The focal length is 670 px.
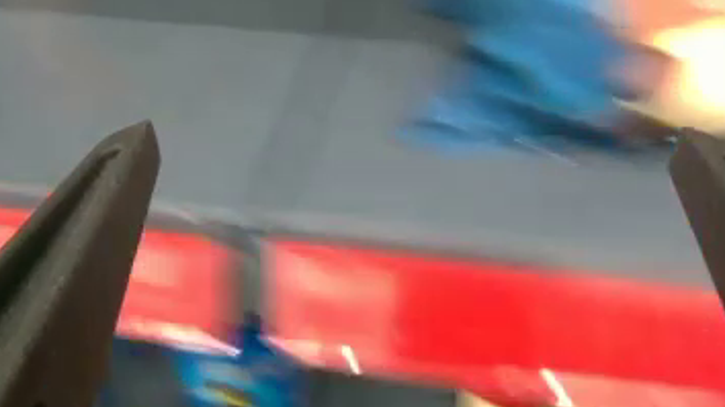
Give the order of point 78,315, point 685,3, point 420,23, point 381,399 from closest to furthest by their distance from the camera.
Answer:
point 78,315 < point 685,3 < point 420,23 < point 381,399

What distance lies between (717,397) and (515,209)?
0.311 feet

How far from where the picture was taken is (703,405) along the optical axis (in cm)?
23.8

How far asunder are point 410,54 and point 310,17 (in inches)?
2.51

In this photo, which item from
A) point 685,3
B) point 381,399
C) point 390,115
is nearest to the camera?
point 685,3

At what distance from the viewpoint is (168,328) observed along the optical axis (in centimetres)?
26.6

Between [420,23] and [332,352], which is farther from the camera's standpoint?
[420,23]

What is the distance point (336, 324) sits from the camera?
0.814ft

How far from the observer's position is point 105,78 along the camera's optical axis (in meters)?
0.314

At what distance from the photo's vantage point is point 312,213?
0.811 ft

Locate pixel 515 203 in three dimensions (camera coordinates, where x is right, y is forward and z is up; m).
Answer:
(0.057, 0.251, 0.000)

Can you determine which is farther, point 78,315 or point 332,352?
point 332,352

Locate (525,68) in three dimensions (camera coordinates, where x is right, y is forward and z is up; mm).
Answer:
(60, 246, 50)

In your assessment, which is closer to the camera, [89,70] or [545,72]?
[545,72]

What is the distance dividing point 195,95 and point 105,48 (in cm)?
6.7

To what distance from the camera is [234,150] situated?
0.276 m

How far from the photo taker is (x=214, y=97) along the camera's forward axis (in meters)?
0.303

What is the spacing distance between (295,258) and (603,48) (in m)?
0.131

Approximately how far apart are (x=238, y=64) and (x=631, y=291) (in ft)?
0.667

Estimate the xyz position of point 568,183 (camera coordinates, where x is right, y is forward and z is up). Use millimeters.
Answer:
(80, 261, 8)

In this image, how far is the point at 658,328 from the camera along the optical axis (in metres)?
0.230

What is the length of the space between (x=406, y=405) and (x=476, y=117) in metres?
0.440

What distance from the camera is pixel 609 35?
23.0 cm
